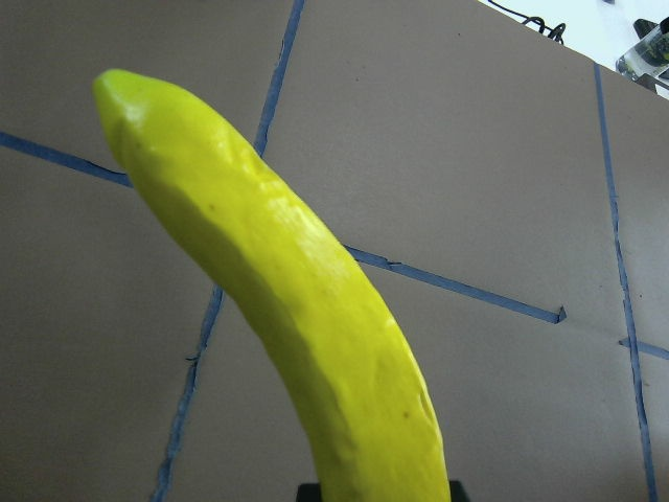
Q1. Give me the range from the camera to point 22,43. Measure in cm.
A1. About 36 centimetres from the camera.

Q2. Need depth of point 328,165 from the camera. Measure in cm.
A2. It's roughly 42 centimetres from the lens.

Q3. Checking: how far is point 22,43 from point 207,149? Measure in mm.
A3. Just about 333 millimetres.

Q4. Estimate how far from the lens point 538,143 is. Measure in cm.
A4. Depth: 54 centimetres.

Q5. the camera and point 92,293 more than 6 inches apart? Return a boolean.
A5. True

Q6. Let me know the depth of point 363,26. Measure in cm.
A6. Roughly 51 centimetres from the viewpoint.

